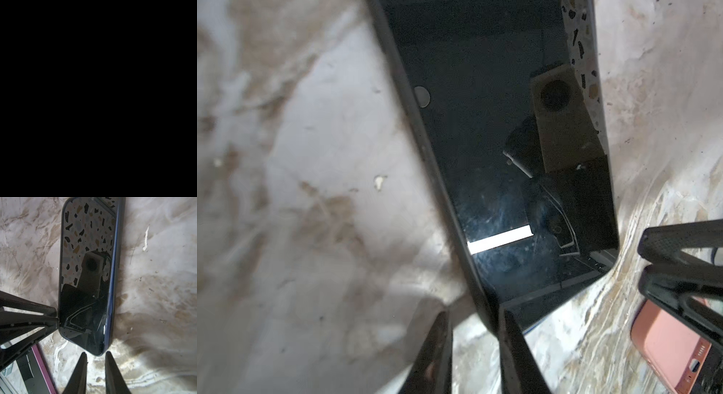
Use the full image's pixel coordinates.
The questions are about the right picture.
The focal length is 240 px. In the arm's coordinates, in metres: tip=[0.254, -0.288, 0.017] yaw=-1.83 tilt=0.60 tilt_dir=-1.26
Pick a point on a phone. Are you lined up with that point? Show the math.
Phone: pixel (491, 110)
Where the gripper would land if lowered straight down: (464, 316)
Error right in the image ≈ 0.008 m
Error up in the image ≈ 0.077 m
Image right, in the arm's axes = (cos(yaw), sin(yaw)) = (cos(-1.83), sin(-1.83)) = (-0.256, -0.967)
Image up, in the arm's axes = (-sin(yaw), cos(yaw)) = (0.967, -0.256)
Move = error right × image right + error up × image up = 0.008 × (-0.256, -0.967) + 0.077 × (0.967, -0.256) = (0.072, -0.027) m
New position = tip + move = (0.254, -0.288) + (0.072, -0.027) = (0.326, -0.315) m
Length of the move = √(0.072² + (-0.027)²) = 0.077 m
Lined up (within 0.02 m)? 0.077 ≥ 0.02, so no
